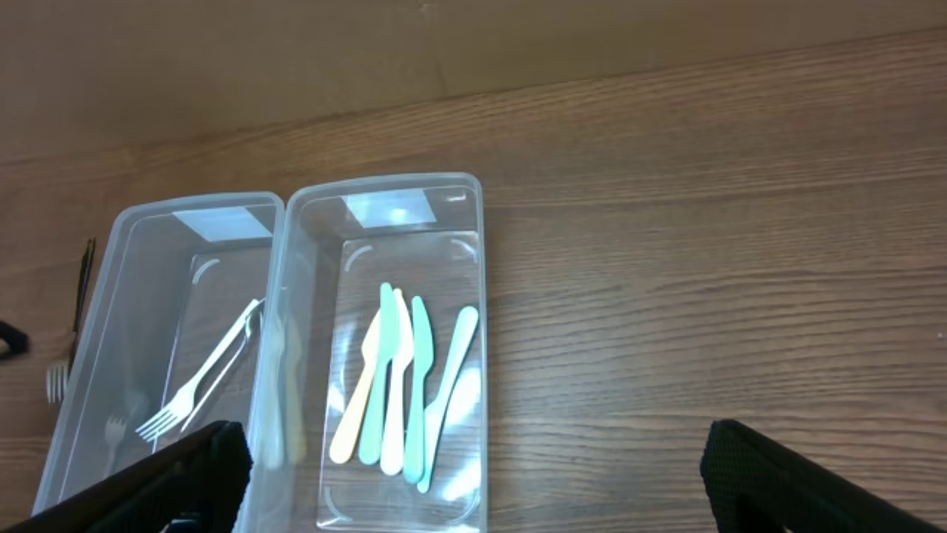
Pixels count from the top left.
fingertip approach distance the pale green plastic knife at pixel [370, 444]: 265 millimeters.
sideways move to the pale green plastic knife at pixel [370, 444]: 94 millimeters to the left.
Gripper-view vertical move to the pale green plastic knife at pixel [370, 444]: Down.
